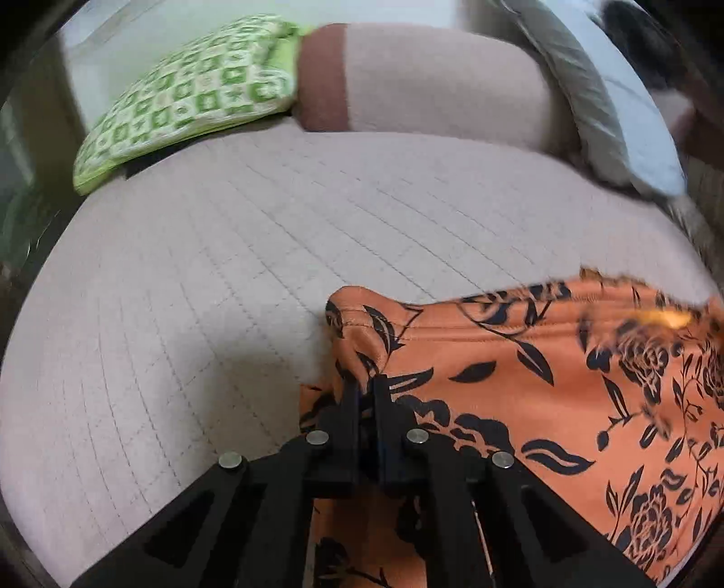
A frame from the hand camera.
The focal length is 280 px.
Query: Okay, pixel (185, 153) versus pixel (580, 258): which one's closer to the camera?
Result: pixel (580, 258)
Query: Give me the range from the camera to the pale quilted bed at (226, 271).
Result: 19.0 centimetres
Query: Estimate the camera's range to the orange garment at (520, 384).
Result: 12.5 centimetres
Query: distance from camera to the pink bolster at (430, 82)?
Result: 28.1 centimetres
